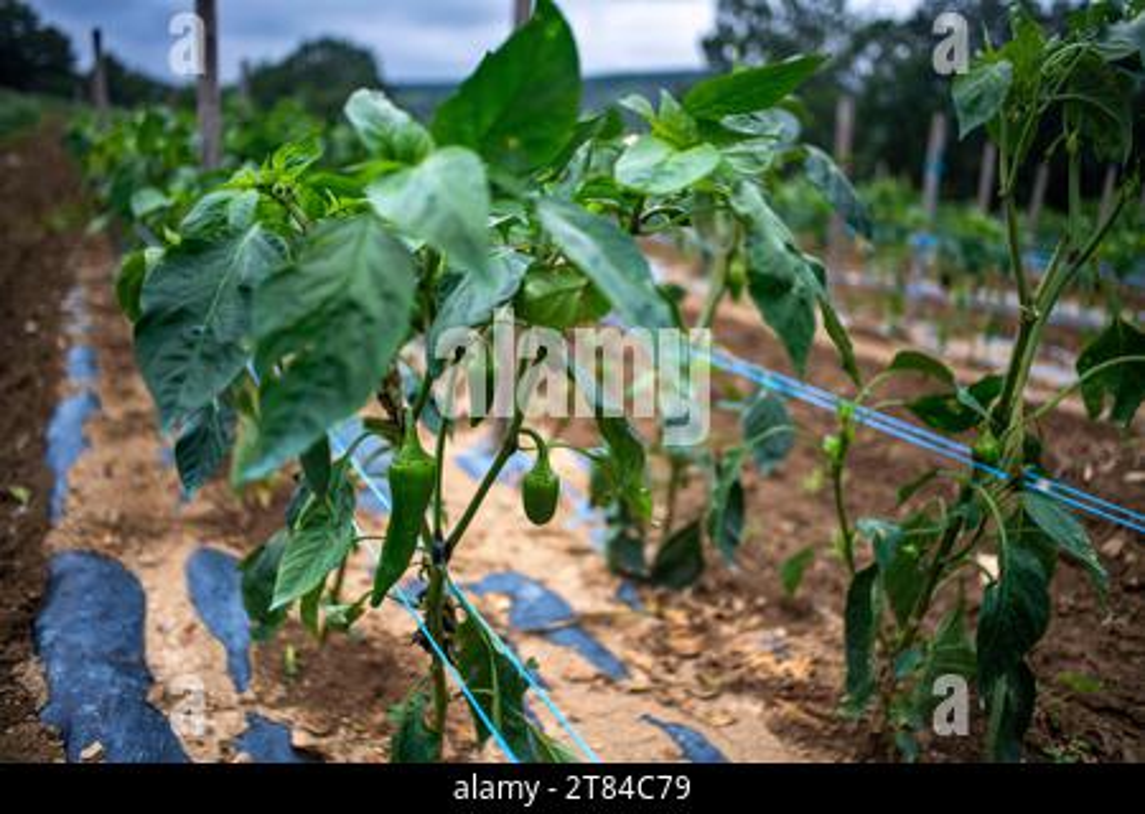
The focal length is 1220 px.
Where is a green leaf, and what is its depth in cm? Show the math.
Pixel: (326, 334)
Opposite edges: (263, 476), (377, 222)
Apparent size = √((377 - 263)² + (476 - 222)²) = 278 px
Actual size ≈ 13.5 cm
Distance from the camera = focal length · actual size / apparent size = 1220 · 13.5 / 278 = 59.2 cm
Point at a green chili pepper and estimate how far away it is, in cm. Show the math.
Pixel: (405, 510)
Opposite edges: (380, 604), (413, 420)
Apparent size = √((413 - 380)² + (604 - 420)²) = 187 px
Actual size ≈ 10.9 cm
Distance from the camera = focal length · actual size / apparent size = 1220 · 10.9 / 187 = 71.1 cm
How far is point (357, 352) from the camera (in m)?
0.58
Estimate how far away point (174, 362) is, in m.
0.65
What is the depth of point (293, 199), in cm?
77.0
